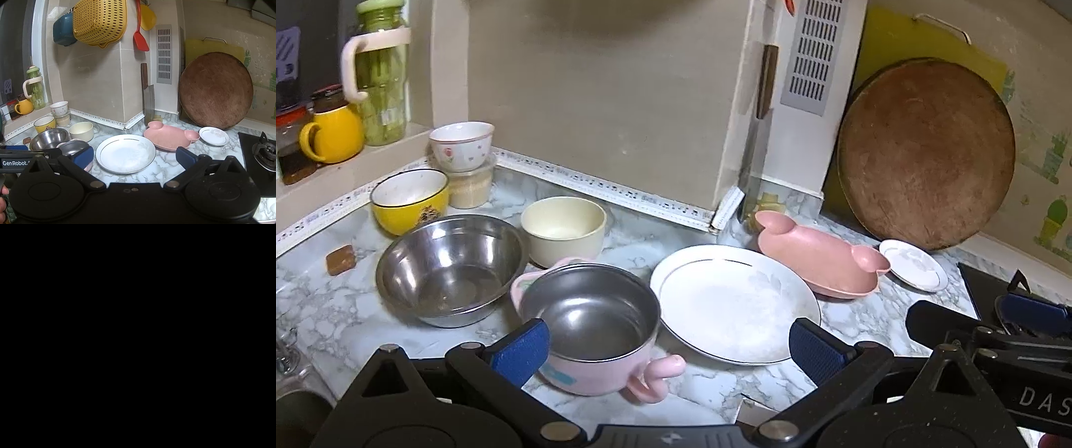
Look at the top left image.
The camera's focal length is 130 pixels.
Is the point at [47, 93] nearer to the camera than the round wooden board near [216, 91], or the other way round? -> round wooden board near [216, 91]
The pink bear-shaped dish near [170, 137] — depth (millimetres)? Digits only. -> 532
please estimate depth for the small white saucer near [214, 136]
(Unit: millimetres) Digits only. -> 511
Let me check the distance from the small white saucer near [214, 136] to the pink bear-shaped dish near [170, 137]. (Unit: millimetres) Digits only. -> 220
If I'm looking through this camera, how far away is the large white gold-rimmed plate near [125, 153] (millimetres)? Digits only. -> 442
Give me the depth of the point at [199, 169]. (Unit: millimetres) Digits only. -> 70
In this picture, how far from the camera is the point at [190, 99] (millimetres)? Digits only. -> 564
